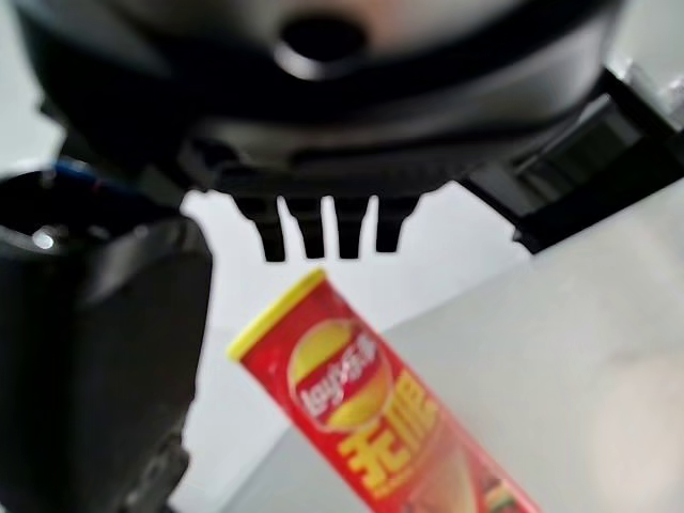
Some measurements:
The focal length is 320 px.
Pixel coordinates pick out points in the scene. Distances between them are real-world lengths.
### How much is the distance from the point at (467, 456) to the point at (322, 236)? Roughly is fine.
approx. 115 millimeters

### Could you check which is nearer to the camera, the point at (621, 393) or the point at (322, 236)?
the point at (322, 236)

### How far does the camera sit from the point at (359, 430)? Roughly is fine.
approx. 136 millimeters

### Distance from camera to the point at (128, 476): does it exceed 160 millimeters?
no

